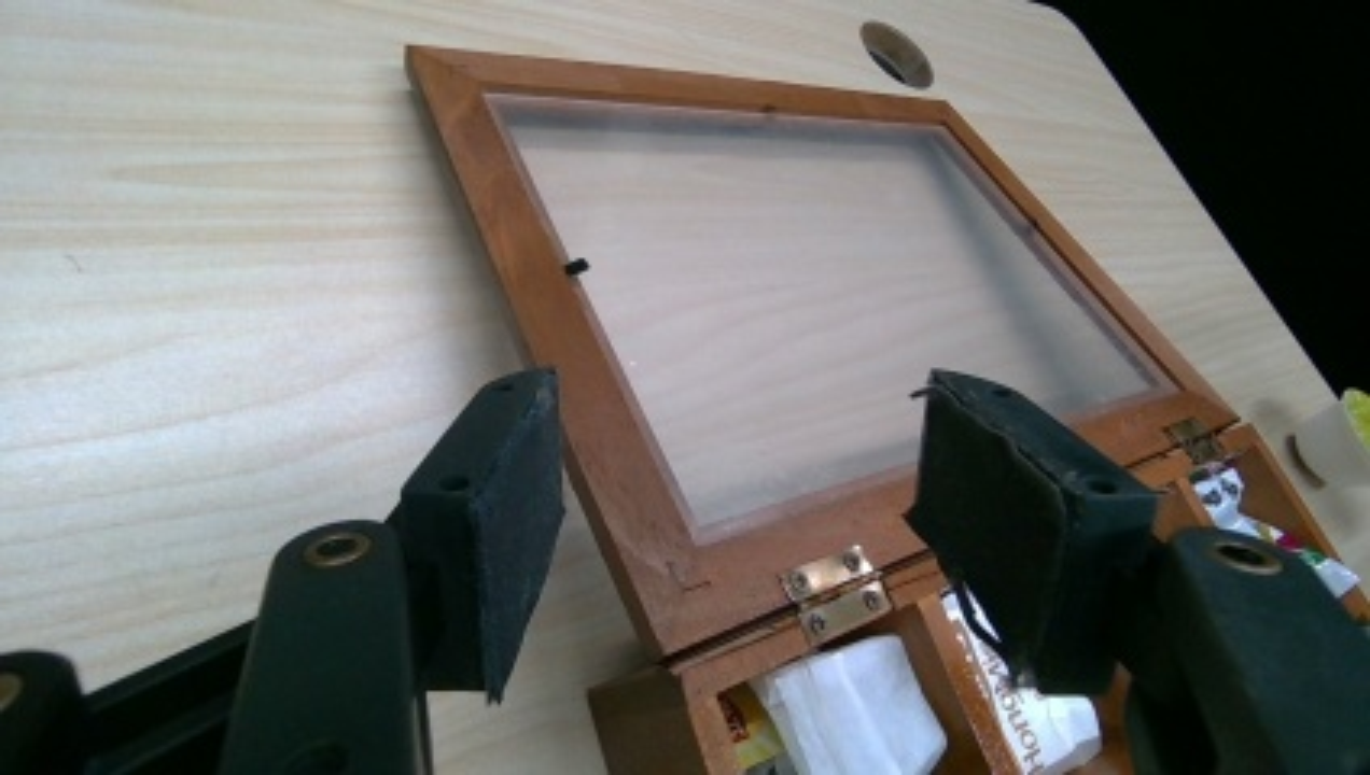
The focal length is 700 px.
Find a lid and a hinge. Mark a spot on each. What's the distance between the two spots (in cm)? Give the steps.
Lid: at (773, 247), depth ~ 26.7 cm
Hinge: at (835, 586), depth ~ 15.1 cm
Offset in the image plane ~ 9.6 cm
Depth offset = 26.7 - 15.1 = 11.6 cm
Total distance = sqrt(offset in the image plane**2 + depth offset**2) = sqrt(9.6**2 + 11.6**2) = 15.1 cm
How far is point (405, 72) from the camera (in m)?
0.23
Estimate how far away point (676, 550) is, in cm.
14.3
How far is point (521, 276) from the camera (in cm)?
17.3
